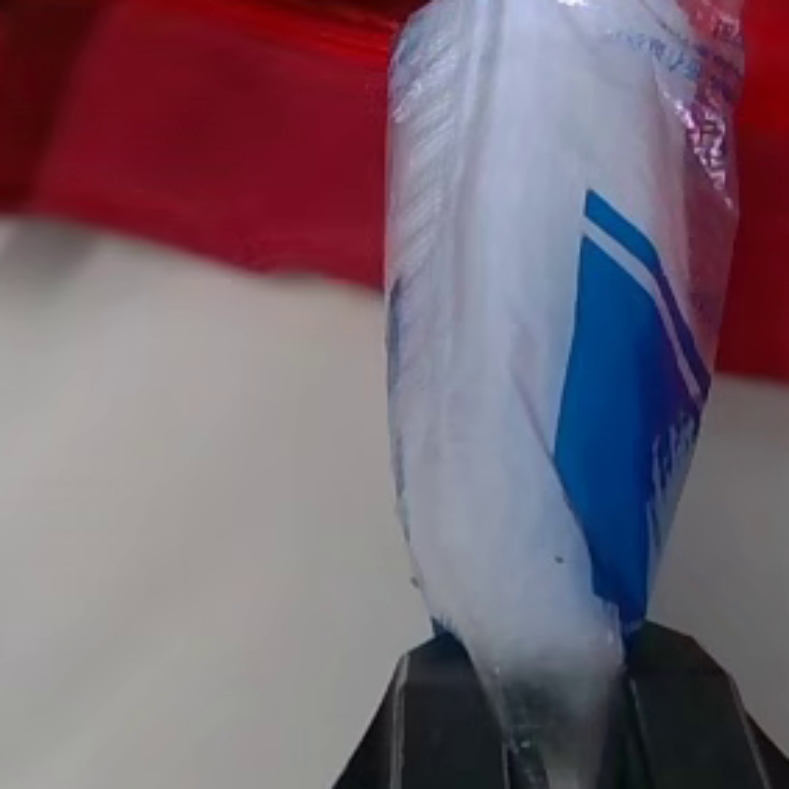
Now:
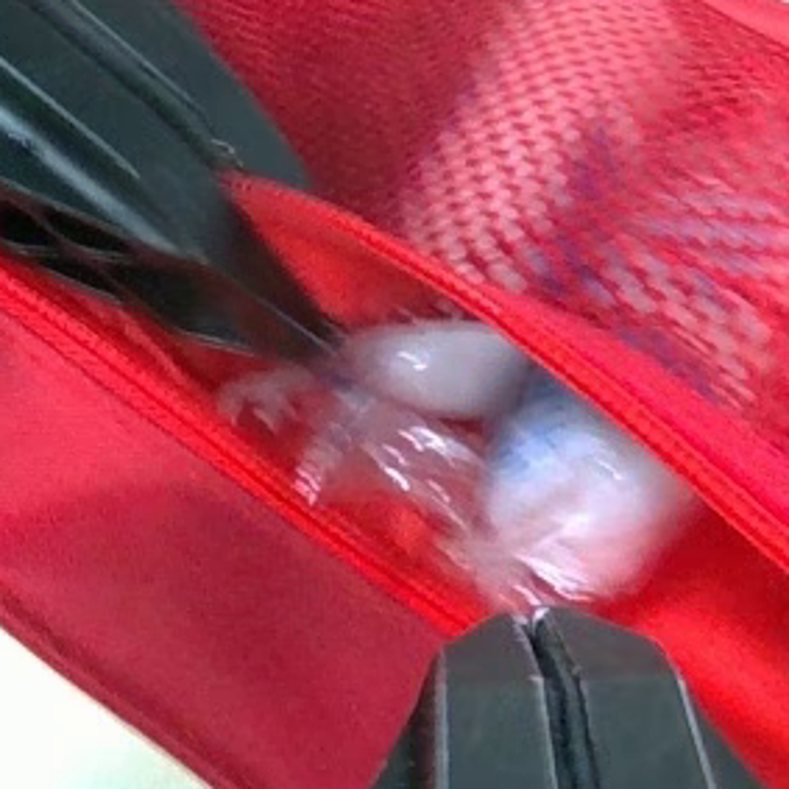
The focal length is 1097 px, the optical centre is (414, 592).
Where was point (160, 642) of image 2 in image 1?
hidden
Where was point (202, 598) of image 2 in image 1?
hidden
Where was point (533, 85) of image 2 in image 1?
out of view
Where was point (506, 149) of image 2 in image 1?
out of view
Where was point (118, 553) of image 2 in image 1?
hidden
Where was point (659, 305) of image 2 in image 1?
out of view
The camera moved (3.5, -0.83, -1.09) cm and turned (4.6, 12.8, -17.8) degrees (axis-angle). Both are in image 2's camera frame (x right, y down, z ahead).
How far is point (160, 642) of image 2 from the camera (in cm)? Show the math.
Match in image 1: hidden, so can't triangulate
Depth ≈ 13.6 cm
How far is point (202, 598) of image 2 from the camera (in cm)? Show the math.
Match in image 1: hidden, so can't triangulate
Depth ≈ 13.8 cm
